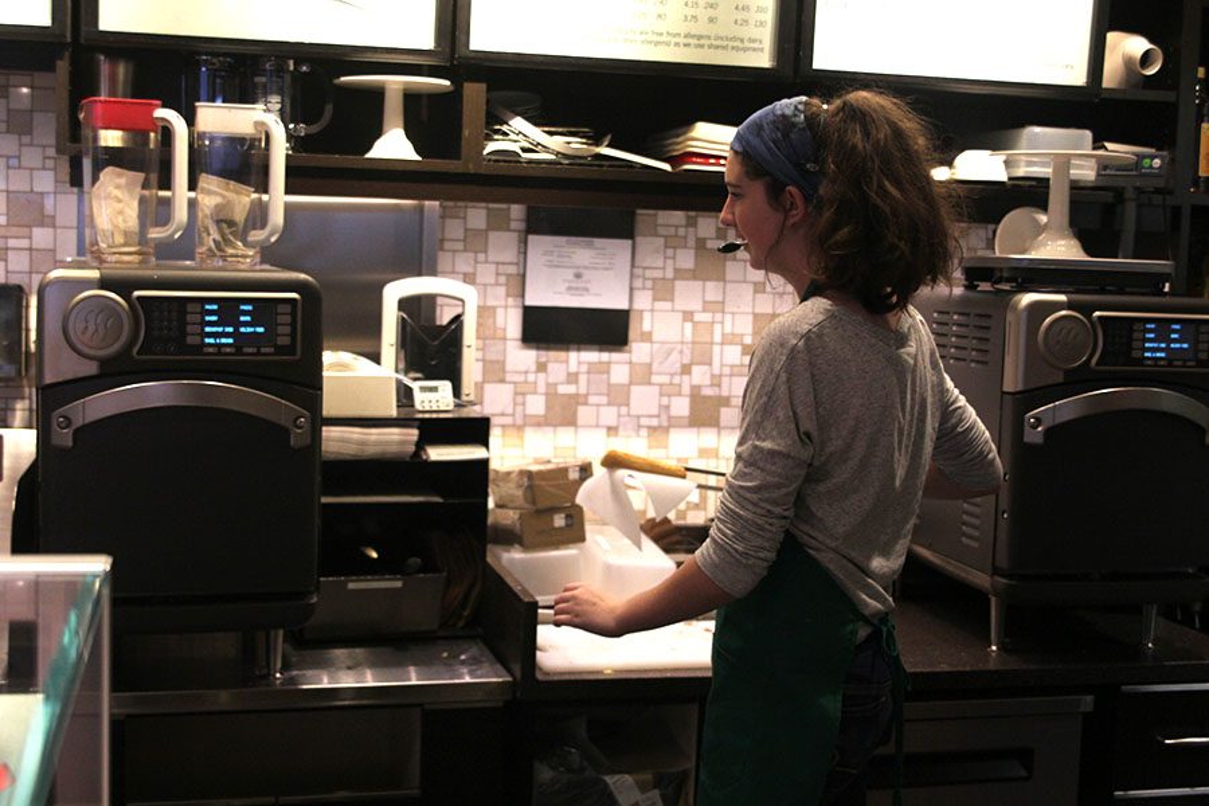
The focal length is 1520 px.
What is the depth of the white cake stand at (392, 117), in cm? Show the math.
Opposite edges: (335, 84), (452, 84)
Physical size ≈ 22.4 cm
Size in the image = 452 - 335 = 117 px
Distance from the camera = focal length × physical size / size in the image = 1520 × 22.4 / 117 = 291.0 cm
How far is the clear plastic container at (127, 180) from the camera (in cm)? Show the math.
Opposite edges: (134, 98), (133, 265)
Physical size ≈ 27.2 cm
Size in the image = √((134 - 133)² + (265 - 98)²) = 167 px
Distance from the camera = focal length × physical size / size in the image = 1520 × 27.2 / 167 = 247.6 cm
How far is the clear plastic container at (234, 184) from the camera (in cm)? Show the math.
Opposite edges: (241, 104), (236, 266)
Physical size ≈ 27.3 cm
Size in the image = √((241 - 236)² + (266 - 104)²) = 162 px
Distance from the camera = focal length × physical size / size in the image = 1520 × 27.3 / 162 = 256.1 cm
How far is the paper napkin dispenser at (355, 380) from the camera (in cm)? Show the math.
Opposite edges: (322, 384), (397, 384)
Physical size ≈ 13.2 cm
Size in the image = 397 - 322 = 75 px
Distance from the camera = focal length × physical size / size in the image = 1520 × 13.2 / 75 = 267.5 cm
